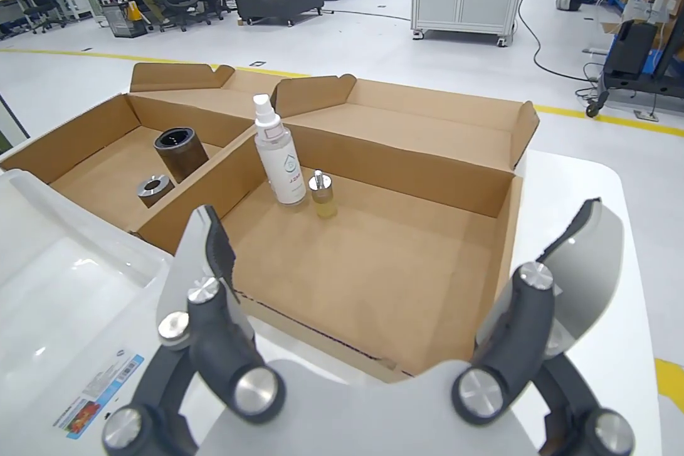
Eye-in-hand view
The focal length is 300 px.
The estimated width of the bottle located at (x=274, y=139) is 3.9 centimetres.
